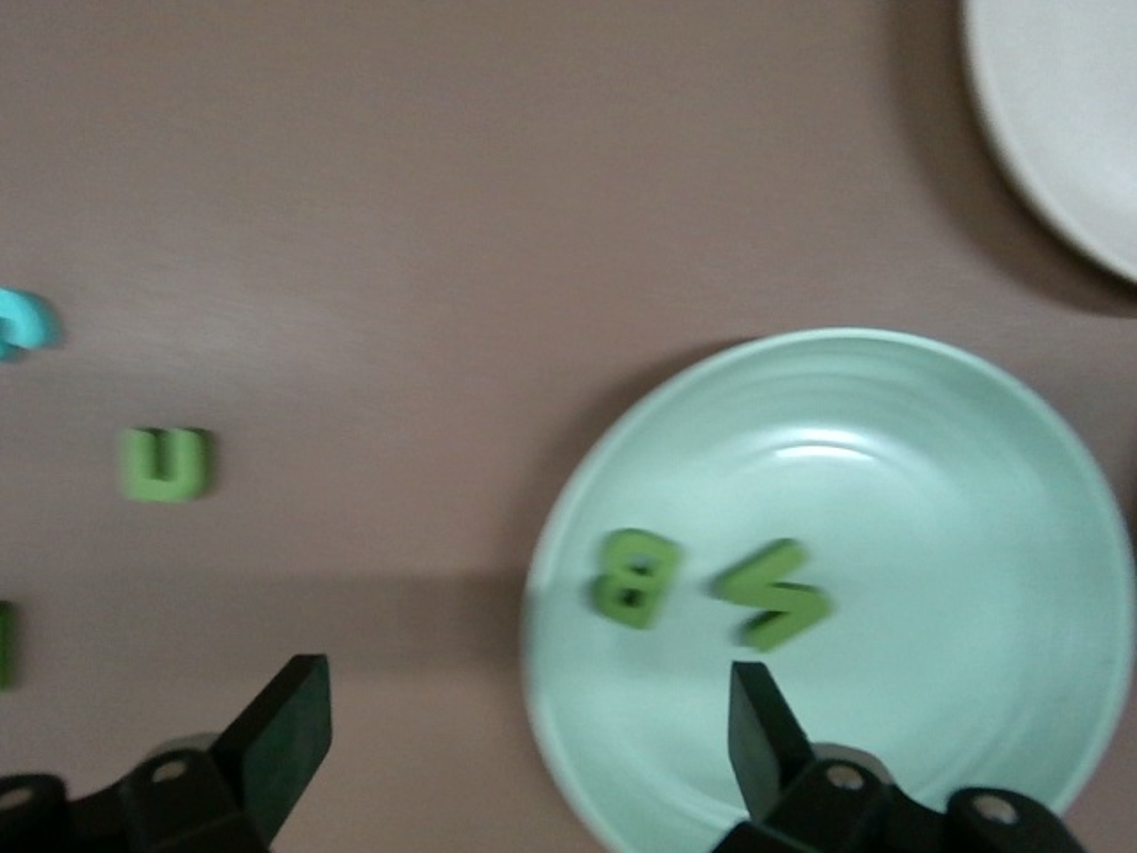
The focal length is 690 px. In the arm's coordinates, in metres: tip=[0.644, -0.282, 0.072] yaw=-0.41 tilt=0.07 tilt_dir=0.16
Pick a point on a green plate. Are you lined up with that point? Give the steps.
Green plate: at (953, 519)
Going straight down, the gripper lands at: (532, 620)
Error right in the image ~ 0.145 m
Error up in the image ~ 0.027 m
Image right, in the arm's axes = (cos(yaw), sin(yaw)) = (cos(-0.41), sin(-0.41)) = (0.917, -0.399)
Image up, in the arm's axes = (-sin(yaw), cos(yaw)) = (0.399, 0.917)
Move = error right * image right + error up * image up = 0.145 * (0.917, -0.399) + 0.027 * (0.399, 0.917) = (0.144, -0.033) m
Goal = tip + move = (0.644, -0.282) + (0.144, -0.033) = (0.788, -0.315) m
Length of the move = sqrt(0.144**2 + (-0.033)**2) = 0.148 m
Lined up (within 0.02 m)? 0.148 >= 0.02, so no
